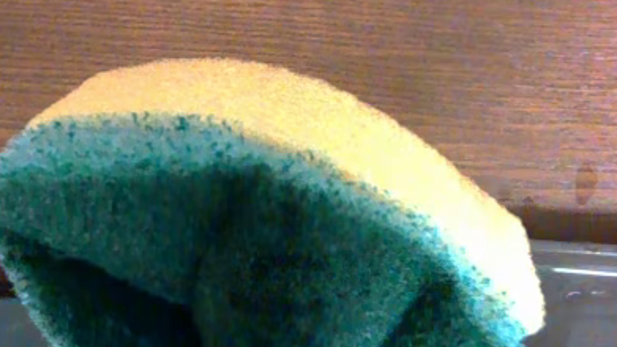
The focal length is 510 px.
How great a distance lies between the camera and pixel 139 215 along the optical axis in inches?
2.60

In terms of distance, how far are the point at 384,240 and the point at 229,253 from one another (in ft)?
0.065

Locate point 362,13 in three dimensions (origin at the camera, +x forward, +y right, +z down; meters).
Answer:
(0.232, 0.023, -0.070)

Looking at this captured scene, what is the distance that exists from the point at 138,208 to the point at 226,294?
0.65 inches

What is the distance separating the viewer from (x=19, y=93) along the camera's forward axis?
0.694ft

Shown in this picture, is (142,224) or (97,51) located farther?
(97,51)

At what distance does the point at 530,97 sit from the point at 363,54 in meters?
0.079

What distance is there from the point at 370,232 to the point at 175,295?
3.1 cm

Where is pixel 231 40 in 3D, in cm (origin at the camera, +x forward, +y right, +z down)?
(22.4, -3.4, -5.9)

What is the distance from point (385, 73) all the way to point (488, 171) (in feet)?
0.214

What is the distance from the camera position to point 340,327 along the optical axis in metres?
0.070

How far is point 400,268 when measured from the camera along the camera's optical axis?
0.069 m

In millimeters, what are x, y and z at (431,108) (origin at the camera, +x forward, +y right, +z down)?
(241, 54, -29)

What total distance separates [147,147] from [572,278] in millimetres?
249

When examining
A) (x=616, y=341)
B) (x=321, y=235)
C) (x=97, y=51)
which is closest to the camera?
(x=321, y=235)

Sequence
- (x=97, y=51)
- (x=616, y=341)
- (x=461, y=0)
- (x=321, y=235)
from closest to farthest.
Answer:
(x=321, y=235) → (x=97, y=51) → (x=461, y=0) → (x=616, y=341)

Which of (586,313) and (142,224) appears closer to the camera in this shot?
(142,224)

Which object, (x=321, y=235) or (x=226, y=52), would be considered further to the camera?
(x=226, y=52)

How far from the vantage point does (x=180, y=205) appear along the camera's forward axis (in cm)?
6.5

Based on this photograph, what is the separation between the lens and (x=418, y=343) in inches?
3.11

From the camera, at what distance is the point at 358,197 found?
63 mm

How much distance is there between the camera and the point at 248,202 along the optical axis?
6.4 cm

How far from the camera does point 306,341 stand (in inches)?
2.69
